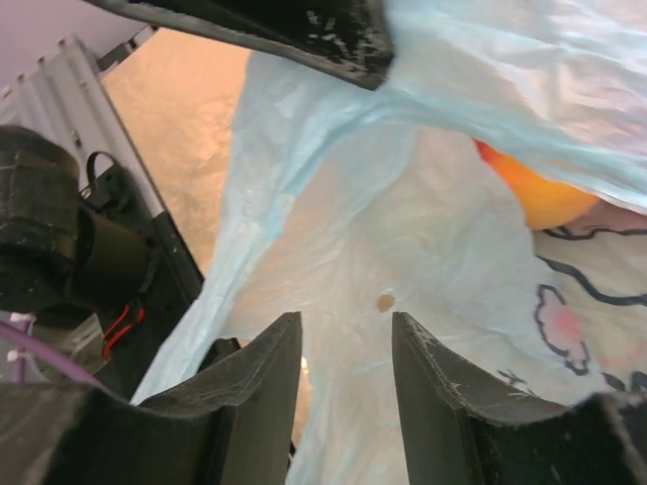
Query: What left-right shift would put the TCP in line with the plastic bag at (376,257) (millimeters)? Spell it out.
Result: eighteen millimetres to the right
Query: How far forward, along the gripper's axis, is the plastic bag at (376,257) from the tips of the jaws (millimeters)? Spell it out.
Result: one hundred two millimetres
